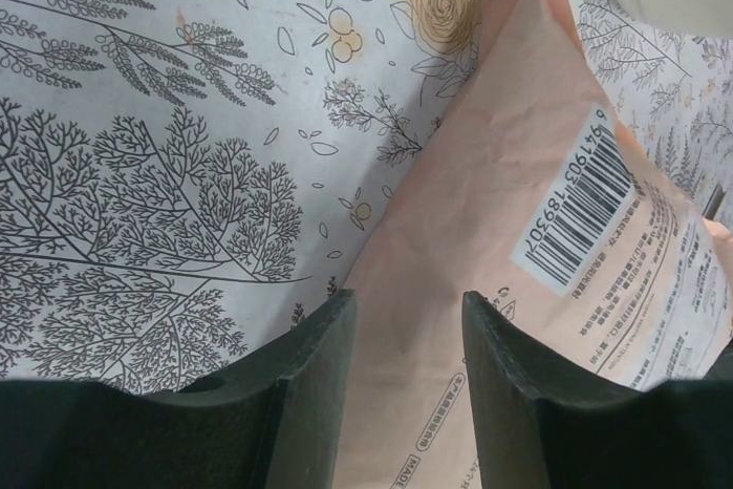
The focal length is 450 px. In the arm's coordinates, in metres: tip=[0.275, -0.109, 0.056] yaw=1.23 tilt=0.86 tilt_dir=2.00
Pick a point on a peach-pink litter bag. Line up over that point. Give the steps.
Peach-pink litter bag: pixel (539, 218)
Spot straight below the gripper: (389, 287)
Gap right in the picture: about 0.051 m
Gap up in the picture: about 0.021 m
Picture right, in the arm's axes = (cos(yaw), sin(yaw)) = (cos(1.23), sin(1.23)) = (0.334, 0.942)
Picture up, in the arm's axes = (-sin(yaw), cos(yaw)) = (-0.942, 0.334)
Move = gap right * picture right + gap up * picture up = 0.051 * (0.334, 0.942) + 0.021 * (-0.942, 0.334) = (-0.003, 0.055) m
Goal = tip + move = (0.275, -0.109) + (-0.003, 0.055) = (0.272, -0.054) m
Distance to move = sqrt((-0.003)^2 + 0.055^2) = 0.055 m
Lined up before moving (within 0.02 m)? 0.055 >= 0.02, so no
